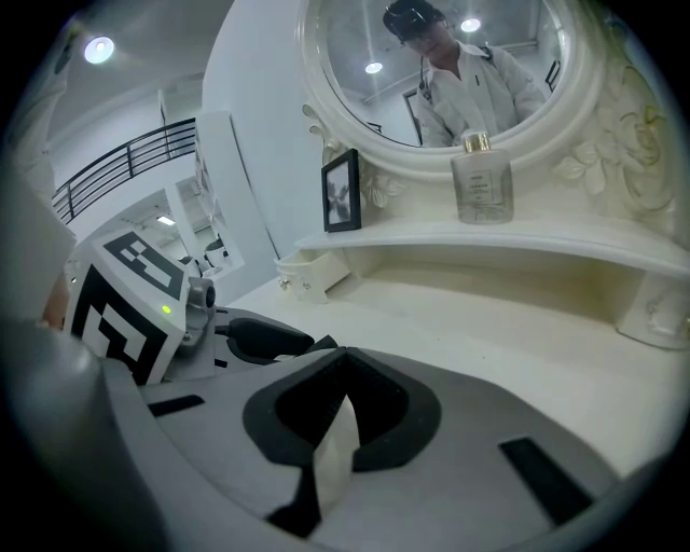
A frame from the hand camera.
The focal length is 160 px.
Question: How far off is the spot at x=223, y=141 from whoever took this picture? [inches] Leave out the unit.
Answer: 31.7

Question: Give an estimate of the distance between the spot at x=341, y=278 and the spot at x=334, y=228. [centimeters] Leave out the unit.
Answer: 11.7

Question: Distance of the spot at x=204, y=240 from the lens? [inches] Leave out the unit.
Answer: 95.0

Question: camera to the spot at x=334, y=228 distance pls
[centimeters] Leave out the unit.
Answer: 34.9

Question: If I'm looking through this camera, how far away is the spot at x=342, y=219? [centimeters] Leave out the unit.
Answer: 32.7

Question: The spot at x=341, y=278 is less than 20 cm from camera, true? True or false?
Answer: False

